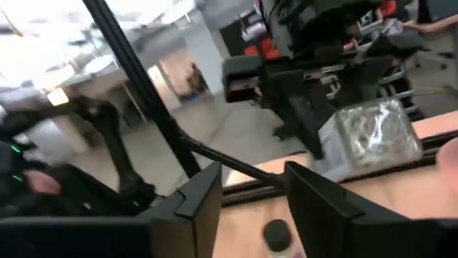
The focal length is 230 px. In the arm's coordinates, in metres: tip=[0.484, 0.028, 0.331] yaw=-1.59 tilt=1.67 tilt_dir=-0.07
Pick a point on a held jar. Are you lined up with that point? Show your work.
Held jar: pixel (373, 132)
Spot straight below the gripper: below the image
Error right in the image ≈ 0.075 m
Error up in the image ≈ 0.037 m
Image right, in the arm's axes = (cos(yaw), sin(yaw)) = (cos(-1.59), sin(-1.59)) = (-0.019, -1.000)
Image up, in the arm's axes = (-sin(yaw), cos(yaw)) = (1.000, -0.019)
Move = error right × image right + error up × image up = 0.075 × (-0.019, -1.000) + 0.037 × (1.000, -0.019) = (0.036, -0.076) m
Goal = tip + move = (0.484, 0.028) + (0.036, -0.076) = (0.520, -0.048) m
Distance to move = √(0.036² + (-0.076)²) = 0.084 m
Lined up (within 0.02 m)? 0.084 ≥ 0.02, so no
